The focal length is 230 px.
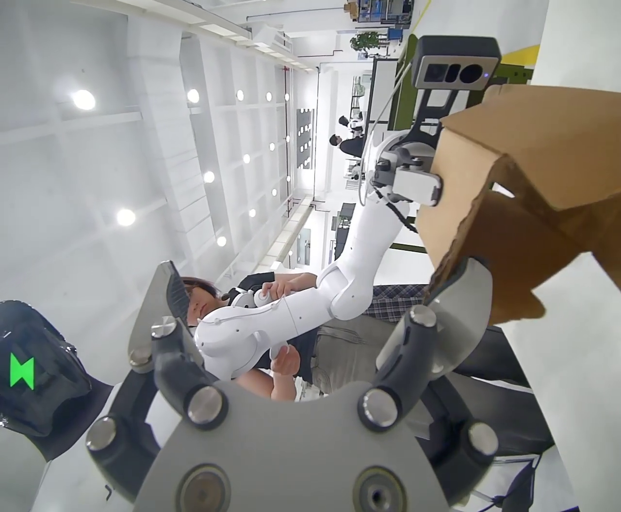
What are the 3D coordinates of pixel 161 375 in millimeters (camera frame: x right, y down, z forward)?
(-40, 37, 64)

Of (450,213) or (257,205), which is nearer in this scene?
(450,213)

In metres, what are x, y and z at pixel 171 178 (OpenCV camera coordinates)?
(-2.357, -1.207, 4.088)

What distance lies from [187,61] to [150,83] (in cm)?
102.9

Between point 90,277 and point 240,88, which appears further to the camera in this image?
point 240,88

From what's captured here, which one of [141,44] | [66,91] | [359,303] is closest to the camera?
[359,303]

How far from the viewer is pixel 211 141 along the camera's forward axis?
14.880 ft

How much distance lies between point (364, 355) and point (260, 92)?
6504 mm

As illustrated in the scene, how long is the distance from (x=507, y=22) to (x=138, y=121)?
4839 millimetres

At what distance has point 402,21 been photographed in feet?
11.200

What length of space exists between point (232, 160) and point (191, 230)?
181.3 cm

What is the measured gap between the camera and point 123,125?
3587 mm

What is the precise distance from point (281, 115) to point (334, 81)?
1.699 metres

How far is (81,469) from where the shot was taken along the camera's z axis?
0.229 meters

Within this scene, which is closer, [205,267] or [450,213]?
[450,213]

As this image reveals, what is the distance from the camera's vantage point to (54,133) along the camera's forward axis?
9.344ft

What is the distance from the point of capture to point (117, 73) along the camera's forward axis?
3379mm

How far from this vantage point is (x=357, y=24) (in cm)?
370.4

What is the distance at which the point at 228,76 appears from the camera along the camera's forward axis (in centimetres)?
463.8

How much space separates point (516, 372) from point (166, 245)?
5029 mm

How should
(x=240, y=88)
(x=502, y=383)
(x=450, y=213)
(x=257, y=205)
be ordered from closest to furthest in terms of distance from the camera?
(x=450, y=213), (x=502, y=383), (x=240, y=88), (x=257, y=205)

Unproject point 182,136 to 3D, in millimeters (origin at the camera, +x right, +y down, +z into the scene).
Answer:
(-2191, -1997, 4149)

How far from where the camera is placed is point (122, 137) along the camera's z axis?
3.621m
